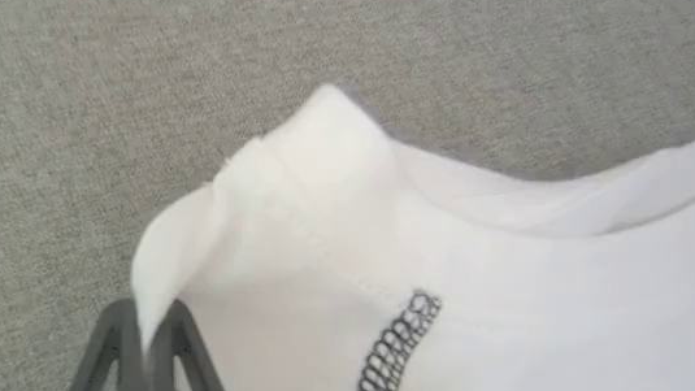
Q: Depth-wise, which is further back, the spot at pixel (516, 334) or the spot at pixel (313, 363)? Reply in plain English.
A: The spot at pixel (516, 334) is further.
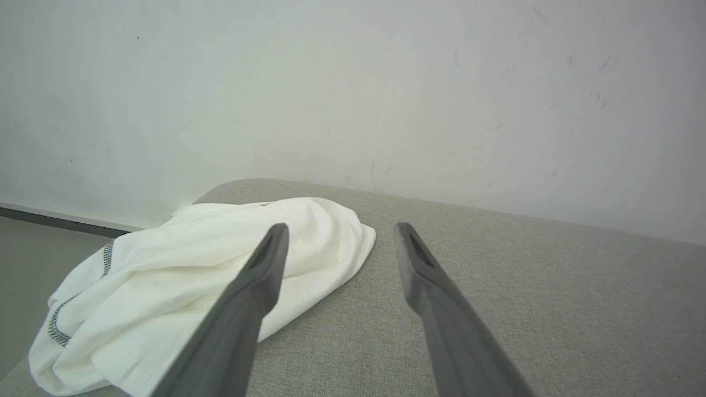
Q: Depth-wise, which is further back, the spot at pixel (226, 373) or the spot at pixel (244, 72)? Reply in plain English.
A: The spot at pixel (244, 72) is further.
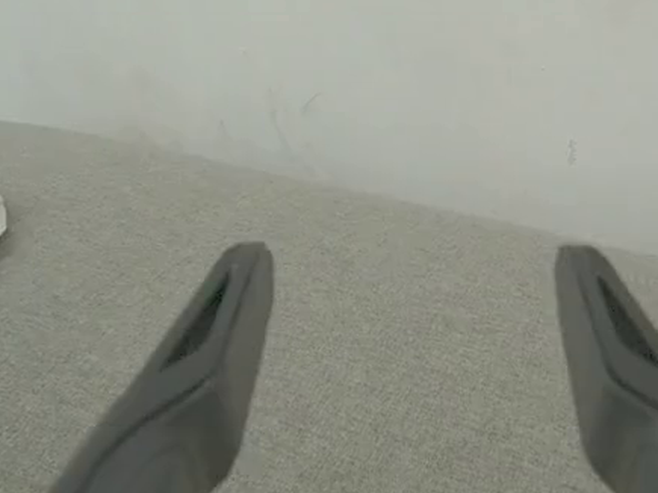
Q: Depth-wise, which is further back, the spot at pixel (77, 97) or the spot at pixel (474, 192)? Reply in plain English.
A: The spot at pixel (77, 97) is further.
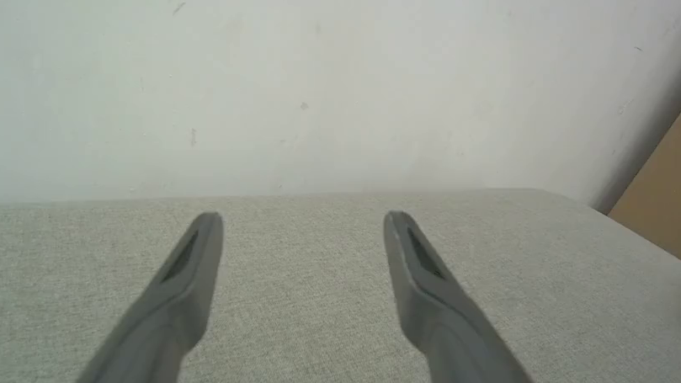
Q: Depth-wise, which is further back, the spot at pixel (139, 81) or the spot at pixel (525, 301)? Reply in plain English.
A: The spot at pixel (139, 81) is further.
